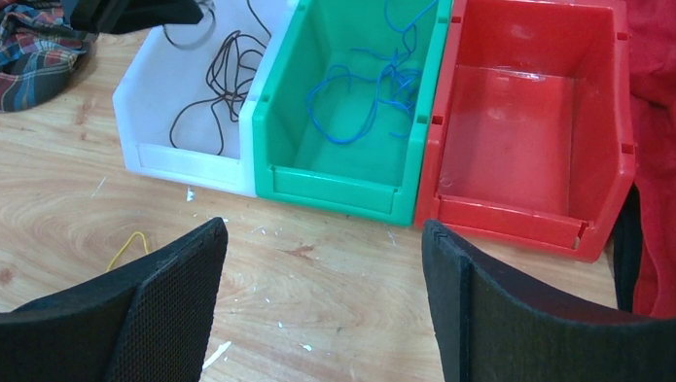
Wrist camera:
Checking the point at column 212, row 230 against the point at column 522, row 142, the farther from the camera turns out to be the point at column 522, row 142.
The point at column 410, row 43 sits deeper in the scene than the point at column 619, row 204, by 111 mm.
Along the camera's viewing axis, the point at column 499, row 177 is 328 mm out.
